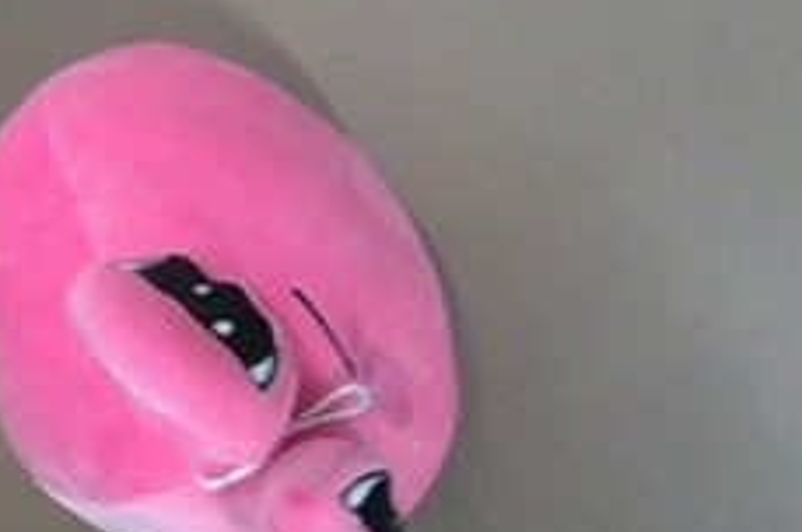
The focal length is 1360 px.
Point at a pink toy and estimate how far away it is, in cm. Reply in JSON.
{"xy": [211, 316], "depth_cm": 32.5}
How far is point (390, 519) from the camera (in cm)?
35.3
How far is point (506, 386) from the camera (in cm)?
51.4
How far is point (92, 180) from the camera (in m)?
0.371
